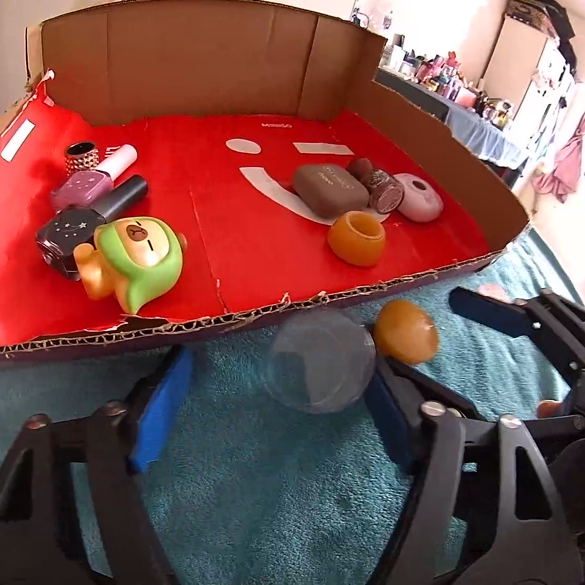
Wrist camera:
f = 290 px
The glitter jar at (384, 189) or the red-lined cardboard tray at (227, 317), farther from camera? glitter jar
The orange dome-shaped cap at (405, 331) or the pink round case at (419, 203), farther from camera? pink round case
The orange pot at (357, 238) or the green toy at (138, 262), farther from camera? orange pot
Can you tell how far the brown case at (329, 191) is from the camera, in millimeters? 184
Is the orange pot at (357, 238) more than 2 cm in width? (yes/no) Yes
